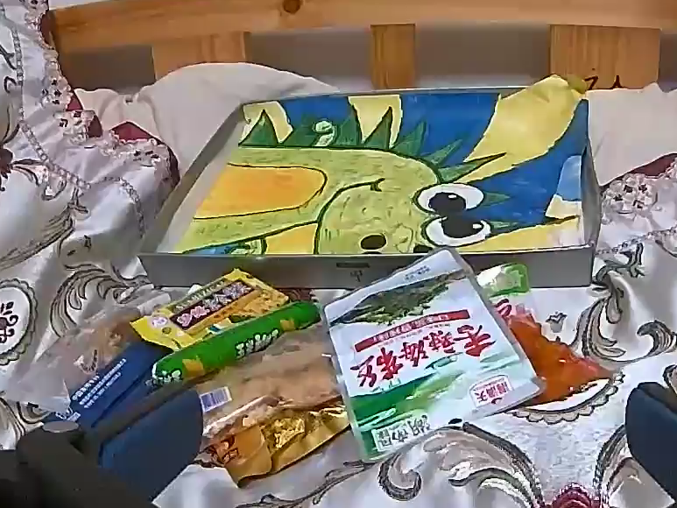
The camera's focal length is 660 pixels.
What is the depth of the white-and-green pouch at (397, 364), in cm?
37.9
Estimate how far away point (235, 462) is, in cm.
31.9
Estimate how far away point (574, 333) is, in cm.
41.2
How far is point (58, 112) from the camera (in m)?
0.627
